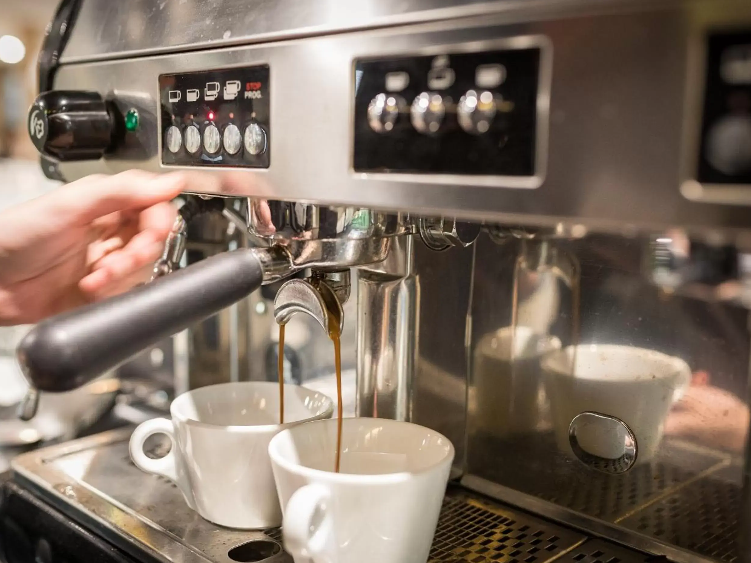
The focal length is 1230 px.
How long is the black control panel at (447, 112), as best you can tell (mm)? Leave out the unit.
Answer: 100
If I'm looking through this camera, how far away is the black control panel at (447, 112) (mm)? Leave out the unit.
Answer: 674
